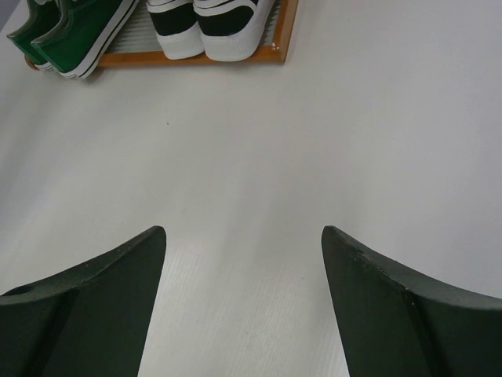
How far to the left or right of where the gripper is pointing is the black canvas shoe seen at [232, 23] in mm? Left by 18 millimeters
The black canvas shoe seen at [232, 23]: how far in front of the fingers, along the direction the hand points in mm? Approximately 317 millimeters
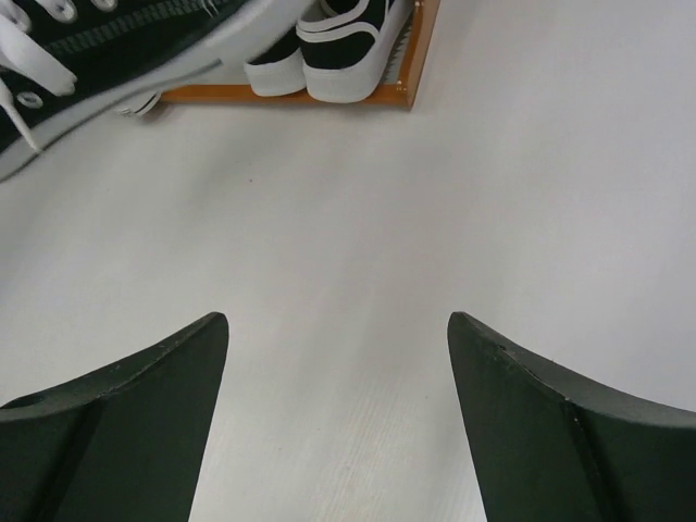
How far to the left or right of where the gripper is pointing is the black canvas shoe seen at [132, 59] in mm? Left by 122 millimeters
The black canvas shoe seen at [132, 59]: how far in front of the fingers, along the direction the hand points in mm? Approximately 171 millimeters
